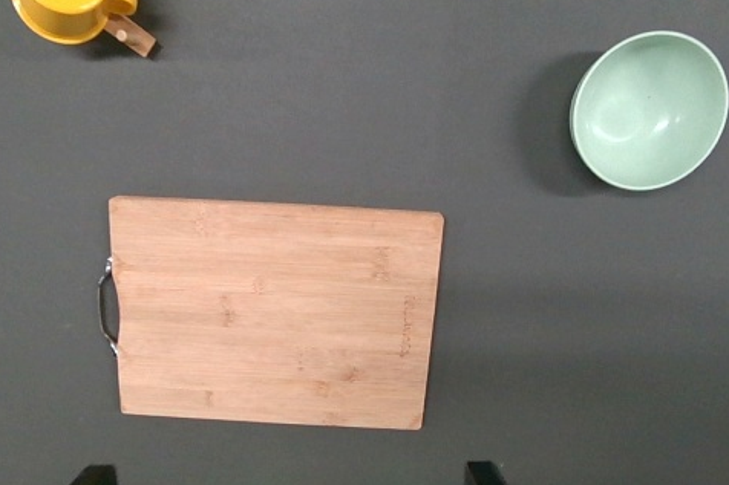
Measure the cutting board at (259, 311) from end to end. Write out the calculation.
Physical size: about 32.5 cm
Edges: (119, 304), (432, 321)
Size in the image = sqrt((432 - 119)^2 + (321 - 304)^2) = 313 px
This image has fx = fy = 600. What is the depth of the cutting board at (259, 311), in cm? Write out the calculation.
Depth = focal length * physical size / size in the image = 600 * 32.5 / 313 = 62.3 cm
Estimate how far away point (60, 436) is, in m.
0.671
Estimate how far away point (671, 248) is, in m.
0.598
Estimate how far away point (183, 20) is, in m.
0.550
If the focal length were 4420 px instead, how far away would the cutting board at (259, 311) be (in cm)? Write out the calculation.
Depth = focal length * physical size / size in the image = 4420 * 32.5 / 313 = 458.9 cm
